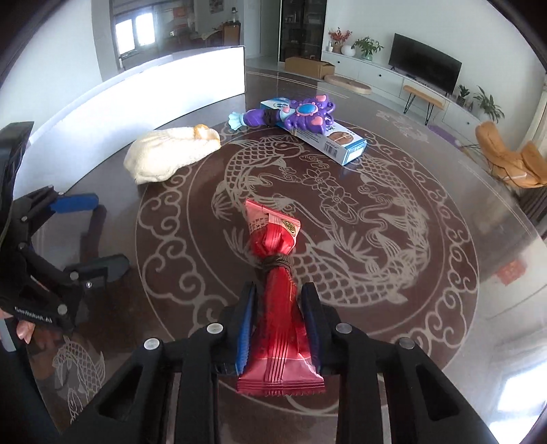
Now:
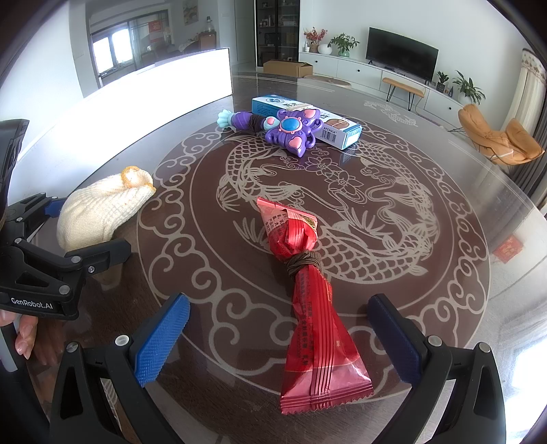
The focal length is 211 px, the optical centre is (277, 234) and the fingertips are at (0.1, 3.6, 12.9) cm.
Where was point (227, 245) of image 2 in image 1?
[214, 252]
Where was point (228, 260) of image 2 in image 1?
[213, 267]
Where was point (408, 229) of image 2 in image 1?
[395, 254]
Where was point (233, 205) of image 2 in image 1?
[226, 213]
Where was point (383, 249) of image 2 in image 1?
[365, 273]
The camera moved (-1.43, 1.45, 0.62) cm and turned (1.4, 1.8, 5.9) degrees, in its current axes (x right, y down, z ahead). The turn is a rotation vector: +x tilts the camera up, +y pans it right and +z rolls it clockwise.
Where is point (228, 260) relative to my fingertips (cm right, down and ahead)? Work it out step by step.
Match in image 1: (213, 267)
Lens distortion: too large to triangulate
Estimated depth ≈ 13.3 cm
Right of the camera = (x - centre x) · depth / focal length = (228 - 277) · 13.3 / 211 = -3.1 cm
Down from the camera = (y - centre y) · depth / focal length = (260 - 234) · 13.3 / 211 = 1.6 cm
From the fingertips = (right, down, depth) - fingertips = (-3.1, 1.6, 13.3) - (0.1, 3.6, 12.9) = (-3.2, -2.0, 0.4) cm
Between the fingers? no
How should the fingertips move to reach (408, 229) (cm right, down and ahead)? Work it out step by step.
Match in image 1: (395, 254)
Lens distortion: too large to triangulate
Estimated depth ≈ 14.8 cm
Right of the camera ≈ 10.7 cm
Down from the camera ≈ -0.4 cm
From the fingertips = (right, down, depth) - fingertips = (10.7, -0.4, 14.8) - (0.1, 3.6, 12.9) = (10.6, -4.0, 1.9) cm
Between the fingers? no
